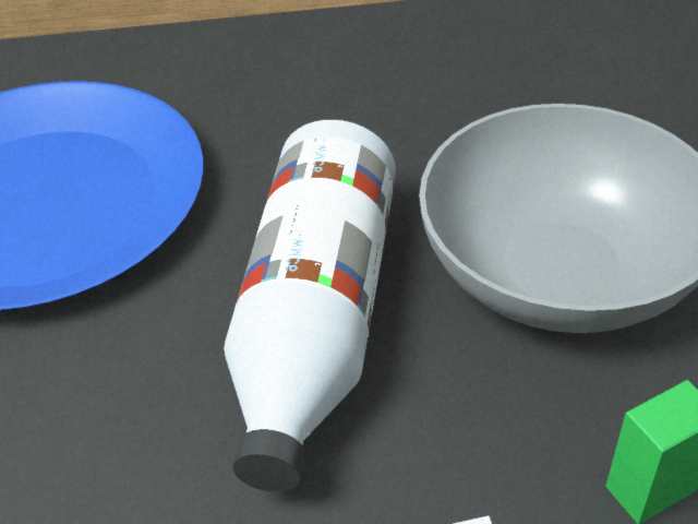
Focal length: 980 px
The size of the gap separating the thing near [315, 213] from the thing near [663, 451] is 12cm.
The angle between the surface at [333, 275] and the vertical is 60°.
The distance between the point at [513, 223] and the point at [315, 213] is 14cm.
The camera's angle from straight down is 44°.
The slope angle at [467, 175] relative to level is 57°.
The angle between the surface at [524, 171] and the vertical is 45°.
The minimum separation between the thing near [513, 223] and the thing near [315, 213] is 2cm.
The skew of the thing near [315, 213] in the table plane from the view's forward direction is 11°.
